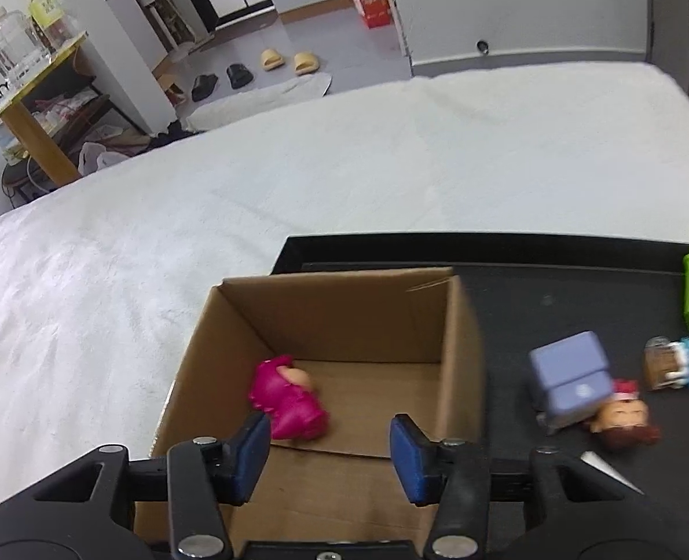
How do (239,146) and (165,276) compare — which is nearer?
(165,276)

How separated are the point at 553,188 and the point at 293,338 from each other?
0.253 metres

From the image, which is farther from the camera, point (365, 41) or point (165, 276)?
point (365, 41)

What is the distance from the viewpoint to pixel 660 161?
0.318 m

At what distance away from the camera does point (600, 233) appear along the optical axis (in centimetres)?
29.7

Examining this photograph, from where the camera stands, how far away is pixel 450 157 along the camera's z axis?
15.76 inches

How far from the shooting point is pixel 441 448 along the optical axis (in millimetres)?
91

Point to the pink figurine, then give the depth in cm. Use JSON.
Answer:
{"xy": [288, 398], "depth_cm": 24.8}

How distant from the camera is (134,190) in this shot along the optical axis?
57.5 centimetres

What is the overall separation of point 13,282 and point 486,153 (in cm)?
72.1

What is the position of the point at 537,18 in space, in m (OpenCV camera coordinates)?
(0.613, -0.848, 1.092)

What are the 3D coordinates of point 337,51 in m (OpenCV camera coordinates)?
(-0.021, -0.991, 1.677)

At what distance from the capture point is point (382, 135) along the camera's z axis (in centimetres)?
45.5

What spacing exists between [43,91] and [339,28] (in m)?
1.372

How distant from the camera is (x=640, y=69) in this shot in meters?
0.403

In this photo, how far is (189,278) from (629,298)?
15.09 inches

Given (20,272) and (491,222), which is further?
(20,272)

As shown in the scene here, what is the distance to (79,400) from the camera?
0.350 meters
